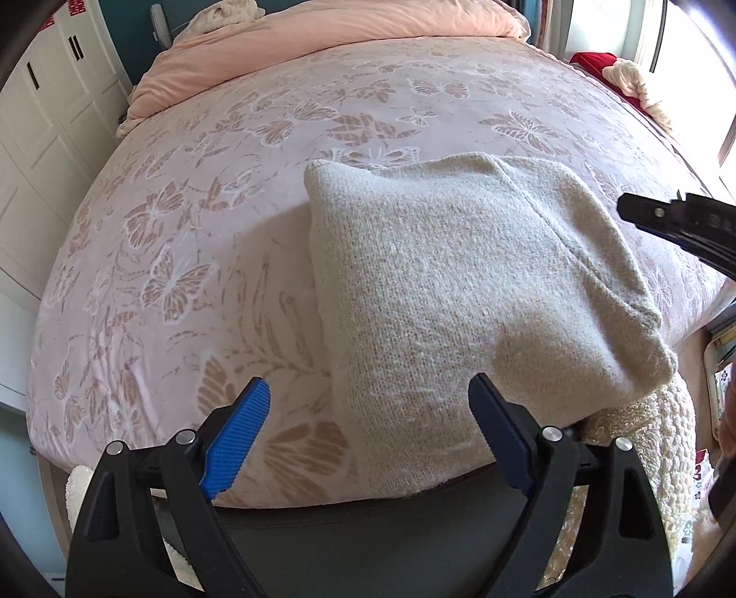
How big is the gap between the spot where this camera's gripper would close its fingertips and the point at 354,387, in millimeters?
14

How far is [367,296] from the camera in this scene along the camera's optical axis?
15.6 centimetres

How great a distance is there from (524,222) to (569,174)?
0.344ft

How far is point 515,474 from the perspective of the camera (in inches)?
2.41

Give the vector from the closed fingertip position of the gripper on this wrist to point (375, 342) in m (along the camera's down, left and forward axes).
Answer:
(-0.013, -0.004, 0.013)

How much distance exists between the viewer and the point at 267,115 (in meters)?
0.421

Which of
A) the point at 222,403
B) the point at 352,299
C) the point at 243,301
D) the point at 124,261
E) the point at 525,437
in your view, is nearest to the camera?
the point at 525,437

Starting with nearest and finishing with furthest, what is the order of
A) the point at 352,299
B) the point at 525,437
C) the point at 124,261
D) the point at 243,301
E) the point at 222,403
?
the point at 525,437, the point at 352,299, the point at 222,403, the point at 243,301, the point at 124,261

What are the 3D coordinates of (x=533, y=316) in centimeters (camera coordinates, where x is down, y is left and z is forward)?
(1.0, -9.4, 14.0)

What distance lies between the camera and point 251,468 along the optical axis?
180 millimetres

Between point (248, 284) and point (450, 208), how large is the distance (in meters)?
0.187

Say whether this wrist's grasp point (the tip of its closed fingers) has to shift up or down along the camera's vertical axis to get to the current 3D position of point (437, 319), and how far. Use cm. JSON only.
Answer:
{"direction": "up", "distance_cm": 2.5}

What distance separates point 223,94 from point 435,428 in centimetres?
86.3

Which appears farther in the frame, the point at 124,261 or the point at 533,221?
the point at 124,261

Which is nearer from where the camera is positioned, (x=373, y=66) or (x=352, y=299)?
(x=352, y=299)

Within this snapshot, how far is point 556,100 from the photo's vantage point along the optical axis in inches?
16.74

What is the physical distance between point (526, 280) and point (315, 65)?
785mm

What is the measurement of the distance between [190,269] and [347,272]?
0.208 meters

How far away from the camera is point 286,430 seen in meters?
0.188

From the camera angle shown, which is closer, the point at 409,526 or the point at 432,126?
the point at 409,526

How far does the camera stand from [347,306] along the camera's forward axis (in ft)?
0.521

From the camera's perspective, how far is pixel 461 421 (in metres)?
0.126

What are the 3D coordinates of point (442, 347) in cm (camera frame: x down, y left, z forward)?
(2.4, -3.8, 13.7)

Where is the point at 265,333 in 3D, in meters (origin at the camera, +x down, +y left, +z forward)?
(0.028, 0.084, 0.223)

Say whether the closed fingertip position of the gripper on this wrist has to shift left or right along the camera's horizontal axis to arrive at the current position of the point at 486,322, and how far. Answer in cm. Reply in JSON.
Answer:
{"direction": "right", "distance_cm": 6.3}

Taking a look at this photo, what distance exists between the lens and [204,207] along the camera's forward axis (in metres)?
0.312

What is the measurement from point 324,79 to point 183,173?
372 mm
